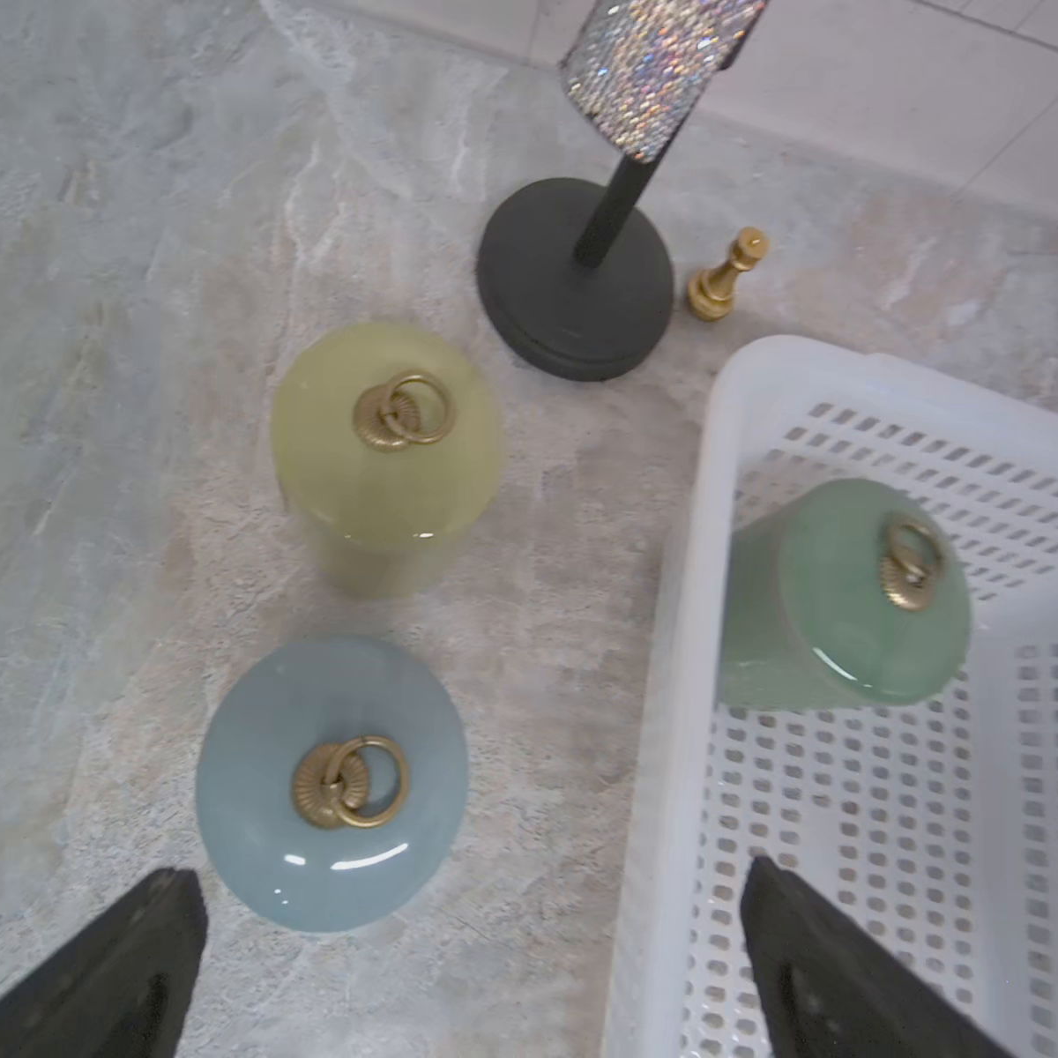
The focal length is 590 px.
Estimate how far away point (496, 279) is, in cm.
30.6
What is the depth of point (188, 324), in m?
0.282
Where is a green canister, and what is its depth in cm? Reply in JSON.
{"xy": [848, 589], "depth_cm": 21.1}
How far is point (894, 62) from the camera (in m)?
0.365
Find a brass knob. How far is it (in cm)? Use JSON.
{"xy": [713, 280], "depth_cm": 32.7}
